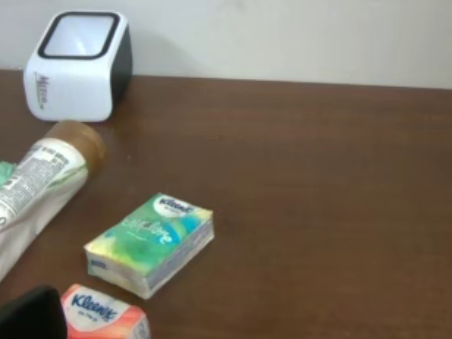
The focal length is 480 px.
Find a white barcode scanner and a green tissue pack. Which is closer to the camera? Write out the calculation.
White barcode scanner: at (78, 69), depth ≈ 48.9 cm
Green tissue pack: at (137, 256), depth ≈ 30.4 cm
Compare the depths: 30.4 < 48.9
Closer to the camera: green tissue pack
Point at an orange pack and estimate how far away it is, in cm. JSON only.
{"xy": [107, 325], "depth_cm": 26.3}
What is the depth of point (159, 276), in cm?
30.8
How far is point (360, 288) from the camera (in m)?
0.322
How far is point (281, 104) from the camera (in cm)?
57.2
